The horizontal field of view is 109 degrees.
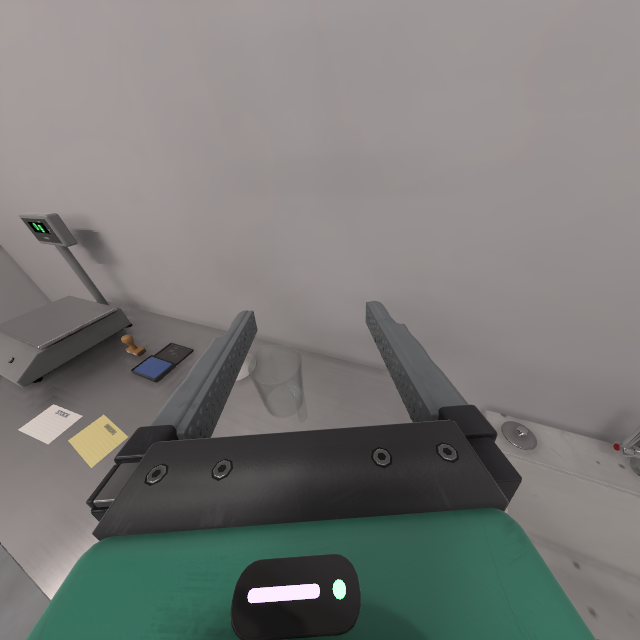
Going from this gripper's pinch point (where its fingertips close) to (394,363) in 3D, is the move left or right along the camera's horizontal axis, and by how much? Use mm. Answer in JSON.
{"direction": "right", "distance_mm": 43}

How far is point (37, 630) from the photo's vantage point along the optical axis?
1.30 inches

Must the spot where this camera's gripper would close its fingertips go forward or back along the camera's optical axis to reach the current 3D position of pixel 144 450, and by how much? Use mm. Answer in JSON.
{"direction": "back", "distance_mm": 102}

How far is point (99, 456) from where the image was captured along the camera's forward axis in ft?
1.69

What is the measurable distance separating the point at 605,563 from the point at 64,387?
1.54 m

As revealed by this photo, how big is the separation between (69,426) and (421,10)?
1.05 metres

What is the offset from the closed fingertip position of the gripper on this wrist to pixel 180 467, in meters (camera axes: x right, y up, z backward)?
(-0.026, -0.038, 0.114)

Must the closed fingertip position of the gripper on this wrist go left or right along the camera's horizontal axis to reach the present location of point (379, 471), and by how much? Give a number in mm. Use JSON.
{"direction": "right", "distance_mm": 20}

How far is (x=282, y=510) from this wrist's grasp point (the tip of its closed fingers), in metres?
0.13

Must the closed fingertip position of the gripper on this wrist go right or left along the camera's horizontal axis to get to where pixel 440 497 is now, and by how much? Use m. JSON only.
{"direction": "right", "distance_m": 0.031}

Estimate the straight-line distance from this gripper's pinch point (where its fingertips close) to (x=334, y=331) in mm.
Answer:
491

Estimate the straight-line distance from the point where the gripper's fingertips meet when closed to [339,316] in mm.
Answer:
452

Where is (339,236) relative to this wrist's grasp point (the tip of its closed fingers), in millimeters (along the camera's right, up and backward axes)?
(49, 177, -321)

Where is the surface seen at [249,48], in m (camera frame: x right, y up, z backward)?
(-0.114, 0.439, -0.368)

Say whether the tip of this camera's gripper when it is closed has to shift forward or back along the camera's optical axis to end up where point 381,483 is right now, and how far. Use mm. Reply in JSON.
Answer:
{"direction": "back", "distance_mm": 120}

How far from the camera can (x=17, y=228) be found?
104.1 centimetres

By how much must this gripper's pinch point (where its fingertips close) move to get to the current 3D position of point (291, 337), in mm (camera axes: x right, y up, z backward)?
(-86, -60, -575)

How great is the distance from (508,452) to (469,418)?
643 mm

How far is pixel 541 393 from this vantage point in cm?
52.0

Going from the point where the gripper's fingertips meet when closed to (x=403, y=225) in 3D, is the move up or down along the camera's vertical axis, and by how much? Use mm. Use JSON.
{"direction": "up", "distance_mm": 176}
